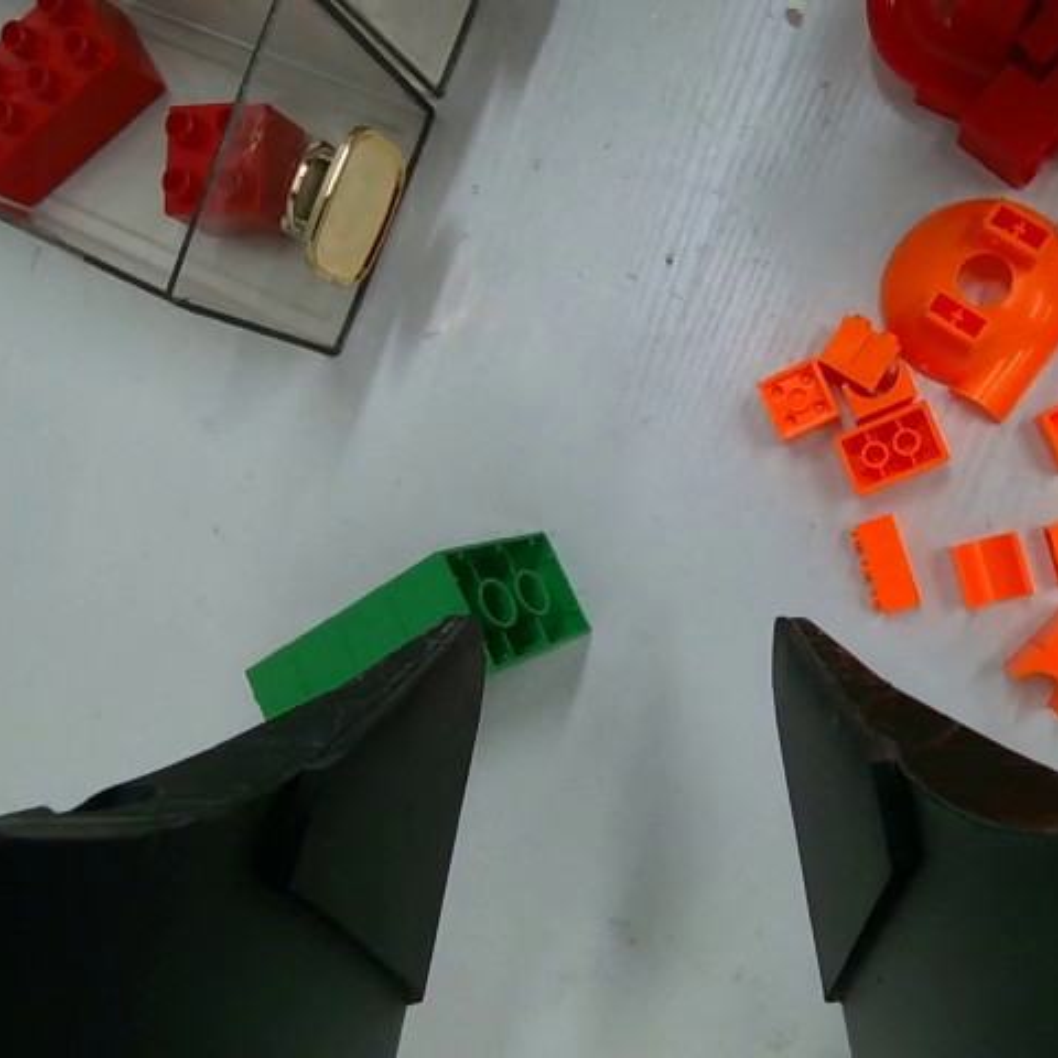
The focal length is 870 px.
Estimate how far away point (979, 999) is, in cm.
6.2
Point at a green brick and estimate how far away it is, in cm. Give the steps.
Position in the image: (503, 583)
Opposite edges: (257, 696), (562, 574)
Size in the image = √((562 − 257)² + (696 − 574)²) = 328 px
True size ≈ 8.7 cm
Depth = focal length × true size ÷ size in the image = 870 × 8.7 ÷ 328 = 23.1 cm
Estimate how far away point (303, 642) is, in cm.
22.1
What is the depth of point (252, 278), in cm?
26.4
